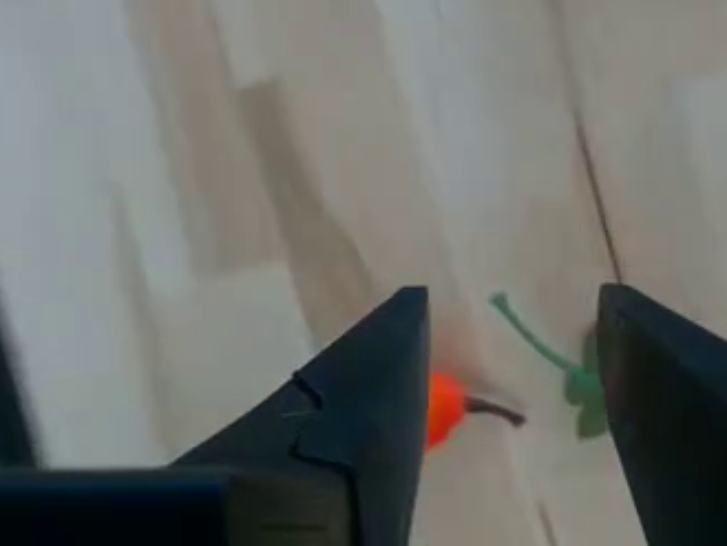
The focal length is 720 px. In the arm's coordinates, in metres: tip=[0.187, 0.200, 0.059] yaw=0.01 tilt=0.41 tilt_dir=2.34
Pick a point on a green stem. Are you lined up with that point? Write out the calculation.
Green stem: pixel (538, 345)
Spot straight below the gripper: (583, 261)
Offset right in the picture ≈ -0.011 m
Offset up in the picture ≈ -0.022 m
Picture right, in the arm's axes = (cos(yaw), sin(yaw)) = (cos(0.01), sin(0.01)) = (1.000, 0.010)
Picture up, in the arm's axes = (-sin(yaw), cos(yaw)) = (-0.010, 1.000)
Move = offset right · picture right + offset up · picture up = -0.011 · (1.000, 0.010) + (-0.022) · (-0.010, 1.000) = (-0.011, -0.022) m
Goal = tip + move = (0.187, 0.200) + (-0.011, -0.022) = (0.176, 0.178) m
Length of the move = √((-0.011)² + (-0.022)²) = 0.025 m
Lined up (within 0.02 m)? 0.025 ≥ 0.02, so no
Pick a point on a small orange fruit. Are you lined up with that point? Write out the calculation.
Small orange fruit: pixel (454, 405)
Spot straight below the gripper: (583, 261)
Offset right in the picture ≈ -0.029 m
Offset up in the picture ≈ -0.036 m
Picture right, in the arm's axes = (cos(yaw), sin(yaw)) = (cos(0.01), sin(0.01)) = (1.000, 0.010)
Picture up, in the arm's axes = (-sin(yaw), cos(yaw)) = (-0.010, 1.000)
Move = offset right · picture right + offset up · picture up = -0.029 · (1.000, 0.010) + (-0.036) · (-0.010, 1.000) = (-0.029, -0.036) m
Goal = tip + move = (0.187, 0.200) + (-0.029, -0.036) = (0.158, 0.164) m
Length of the move = √((-0.029)² + (-0.036)²) = 0.046 m
Lined up (within 0.02 m)? 0.046 ≥ 0.02, so no
